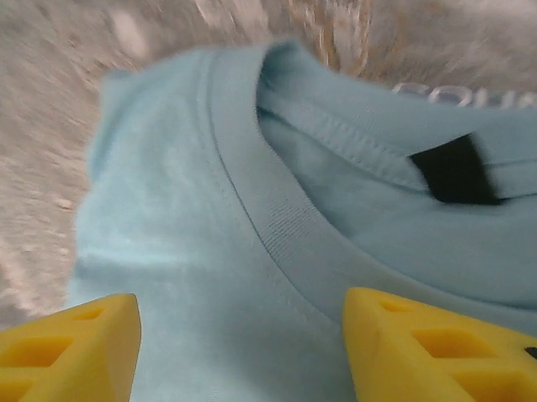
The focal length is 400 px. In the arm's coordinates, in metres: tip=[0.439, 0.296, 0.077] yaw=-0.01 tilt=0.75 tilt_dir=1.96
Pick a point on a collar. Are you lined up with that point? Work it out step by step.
Collar: pixel (276, 211)
Going straight down, the gripper lands at: (269, 299)
Error right in the image: about 0.005 m
Error up in the image: about 0.025 m
Image right, in the arm's axes = (cos(yaw), sin(yaw)) = (cos(-0.01), sin(-0.01)) = (1.000, -0.010)
Image up, in the arm's axes = (-sin(yaw), cos(yaw)) = (0.010, 1.000)
Move = error right * image right + error up * image up = 0.005 * (1.000, -0.010) + 0.025 * (0.010, 1.000) = (0.005, 0.025) m
New position = tip + move = (0.439, 0.296) + (0.005, 0.025) = (0.444, 0.321) m
Distance to move = sqrt(0.005^2 + 0.025^2) = 0.025 m
Lined up (within 0.02 m)? 0.025 >= 0.02, so no
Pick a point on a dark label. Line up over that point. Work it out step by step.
Dark label: pixel (456, 171)
Going straight down, the gripper lands at: (269, 299)
Error right in the image: about 0.055 m
Error up in the image: about 0.035 m
Image right, in the arm's axes = (cos(yaw), sin(yaw)) = (cos(-0.01), sin(-0.01)) = (1.000, -0.010)
Image up, in the arm's axes = (-sin(yaw), cos(yaw)) = (0.010, 1.000)
Move = error right * image right + error up * image up = 0.055 * (1.000, -0.010) + 0.035 * (0.010, 1.000) = (0.055, 0.034) m
New position = tip + move = (0.439, 0.296) + (0.055, 0.034) = (0.494, 0.330) m
Distance to move = sqrt(0.055^2 + 0.034^2) = 0.065 m
Lined up before the move (within 0.02 m)? 0.065 >= 0.02, so no
